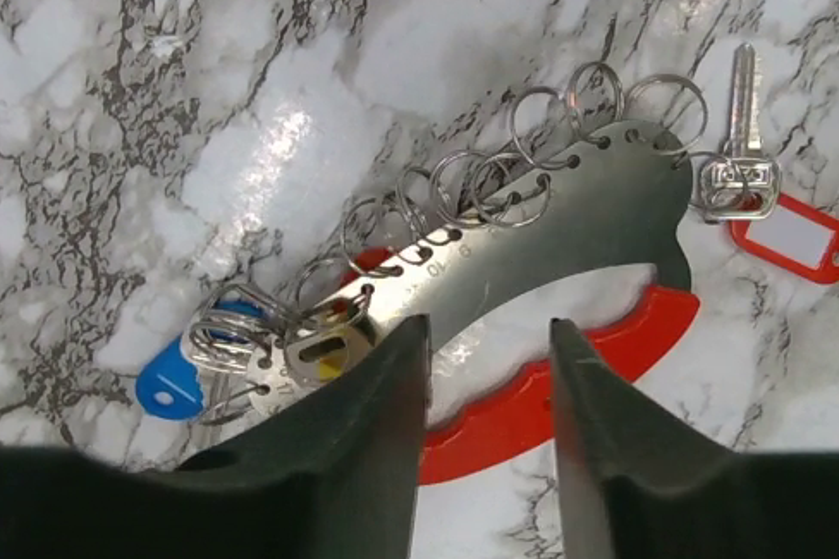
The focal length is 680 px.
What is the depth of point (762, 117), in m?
0.207
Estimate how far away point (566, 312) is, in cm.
22.2
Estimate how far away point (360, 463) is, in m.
0.085
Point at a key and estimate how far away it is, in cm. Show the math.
Pixel: (724, 188)
Opposite edges: (740, 47), (740, 219)
Apparent span = 219 − 47 = 172 px
Actual span ≈ 5.4 cm
Depth = focal length × actual span / apparent span = 680 × 5.4 / 172 = 21.3 cm
